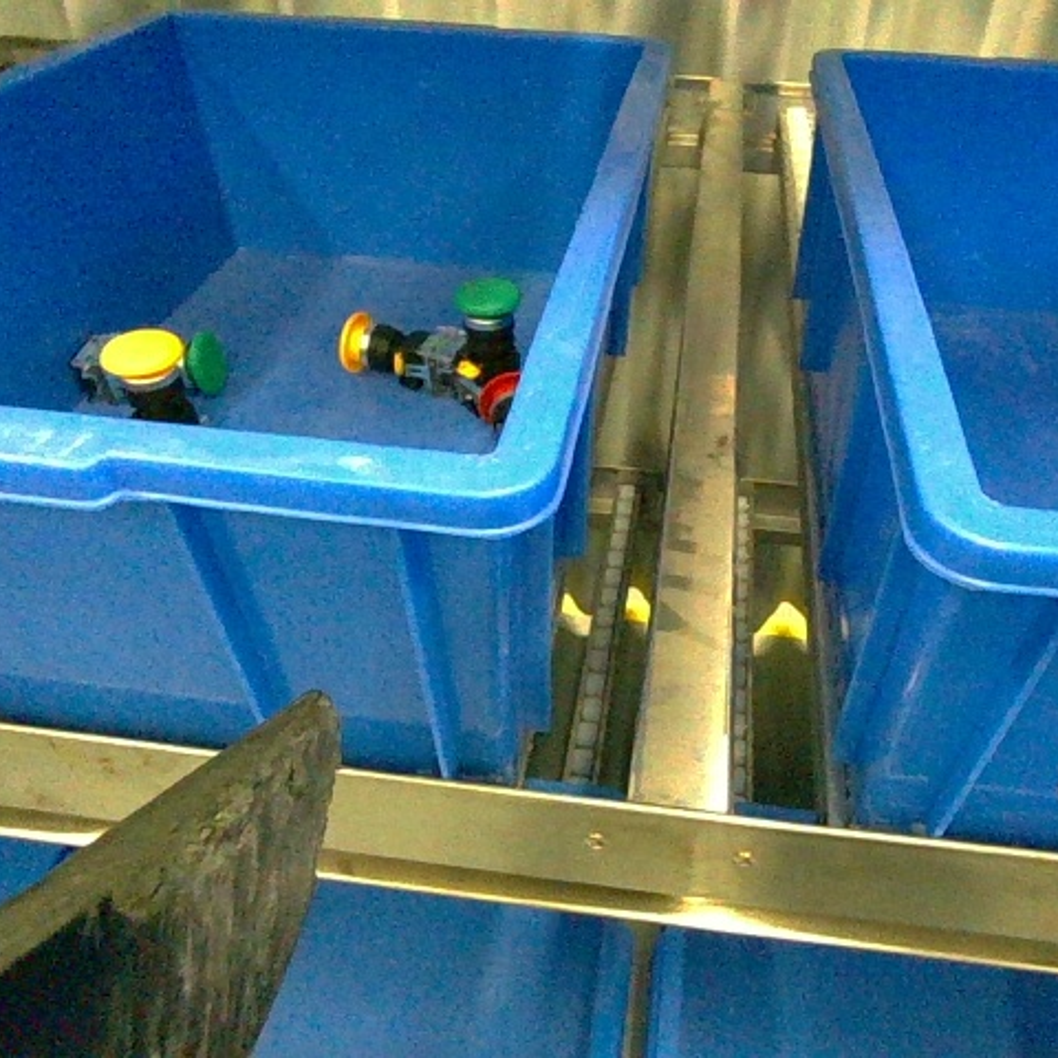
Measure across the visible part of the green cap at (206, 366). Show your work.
Physical size ≈ 4.0 cm
Edge pixels: (206, 331), (206, 395)
Size in the image = 395 - 331 = 64 px
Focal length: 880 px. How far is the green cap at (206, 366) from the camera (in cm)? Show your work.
Distance from the camera = focal length * physical size / size in the image = 880 * 4.0 / 64 = 55.0 cm
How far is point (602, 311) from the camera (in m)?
0.30
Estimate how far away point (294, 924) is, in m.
0.09
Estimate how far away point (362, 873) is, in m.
0.35
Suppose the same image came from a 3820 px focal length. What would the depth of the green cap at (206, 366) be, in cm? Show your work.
Distance from the camera = focal length * physical size / size in the image = 3820 * 4.0 / 64 = 238.8 cm
